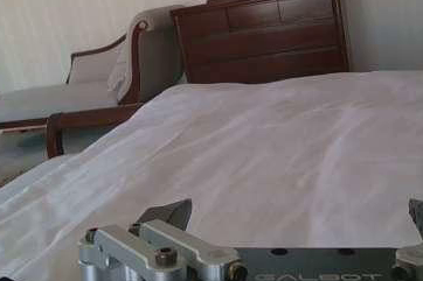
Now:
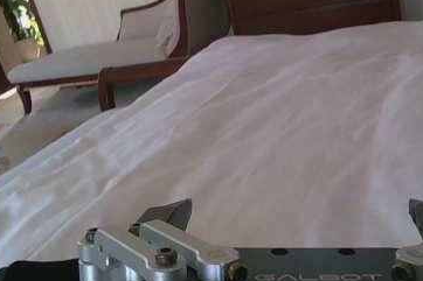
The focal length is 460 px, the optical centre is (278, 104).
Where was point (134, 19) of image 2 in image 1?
[86, 63]
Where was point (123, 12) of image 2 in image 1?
[74, 56]
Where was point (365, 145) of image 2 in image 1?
[308, 192]
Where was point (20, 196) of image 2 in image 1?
out of view
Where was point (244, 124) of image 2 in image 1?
[196, 172]
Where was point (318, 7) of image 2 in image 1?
[270, 55]
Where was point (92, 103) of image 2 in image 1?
[37, 149]
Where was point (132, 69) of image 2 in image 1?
[83, 115]
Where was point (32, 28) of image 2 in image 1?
out of view
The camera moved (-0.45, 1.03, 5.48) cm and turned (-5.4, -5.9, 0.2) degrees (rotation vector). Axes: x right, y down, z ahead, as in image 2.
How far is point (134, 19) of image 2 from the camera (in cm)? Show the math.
Match in image 1: (86, 63)
Lens distortion: small
Without the rotation = (86, 63) rotated by (5.4, 5.9, -0.2) degrees = (137, 22)
Shift in x = 137 - 134 = 3 px, too small to triangulate
Estimated depth ≈ 381.8 cm
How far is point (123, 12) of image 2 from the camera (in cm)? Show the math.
Match in image 1: (74, 56)
Lens distortion: small
Without the rotation = (74, 56) rotated by (5.4, 5.9, -0.2) degrees = (126, 15)
Shift in x = 126 - 123 = 3 px, too small to triangulate
Estimated depth ≈ 387.8 cm
